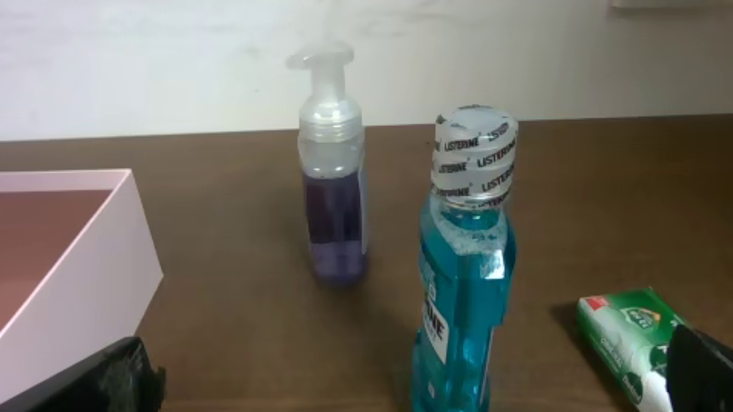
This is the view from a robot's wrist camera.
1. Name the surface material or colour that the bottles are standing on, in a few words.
a brown tabletop
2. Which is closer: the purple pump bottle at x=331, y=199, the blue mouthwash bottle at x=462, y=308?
blue mouthwash bottle
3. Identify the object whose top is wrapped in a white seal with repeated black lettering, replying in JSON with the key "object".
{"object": "mouthwash bottle"}
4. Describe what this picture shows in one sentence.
A clear pump bottle of purple liquid, a blue Listerine bottle and a green and white packet sit on a brown table beside a pale pink open box, with dark gripper fingers at the lower corners.
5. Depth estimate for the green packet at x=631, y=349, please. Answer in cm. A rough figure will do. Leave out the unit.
28
